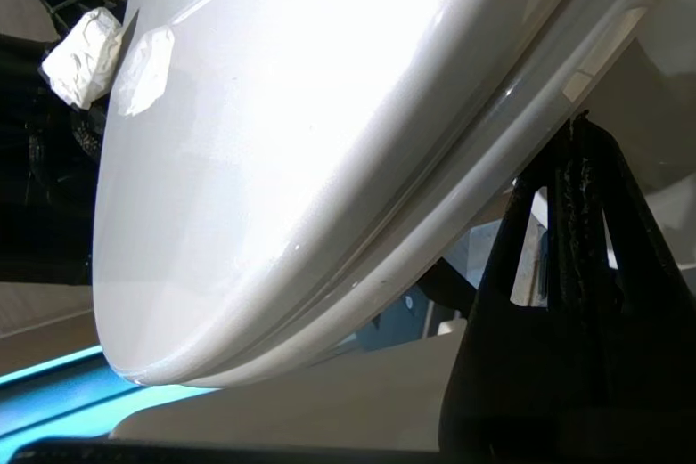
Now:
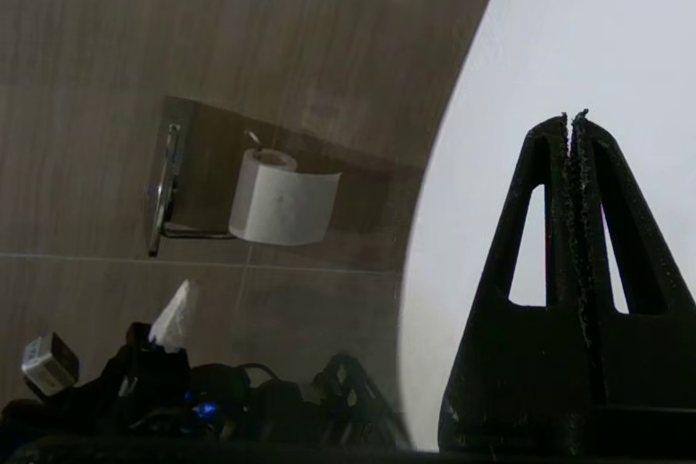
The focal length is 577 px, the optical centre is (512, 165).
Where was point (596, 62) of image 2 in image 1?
out of view
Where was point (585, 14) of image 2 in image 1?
out of view
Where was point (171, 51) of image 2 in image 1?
out of view
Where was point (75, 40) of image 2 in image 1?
out of view
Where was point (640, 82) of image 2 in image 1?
out of view
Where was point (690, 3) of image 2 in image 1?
out of view
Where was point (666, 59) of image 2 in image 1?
out of view
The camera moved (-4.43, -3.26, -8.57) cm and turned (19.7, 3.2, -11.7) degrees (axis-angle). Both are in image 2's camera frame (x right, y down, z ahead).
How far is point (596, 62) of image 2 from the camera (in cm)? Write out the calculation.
Same point in image 1: out of view, so can't triangulate
Depth ≈ 35.2 cm
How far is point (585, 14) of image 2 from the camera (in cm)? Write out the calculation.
Same point in image 1: out of view, so can't triangulate
Depth ≈ 37.3 cm
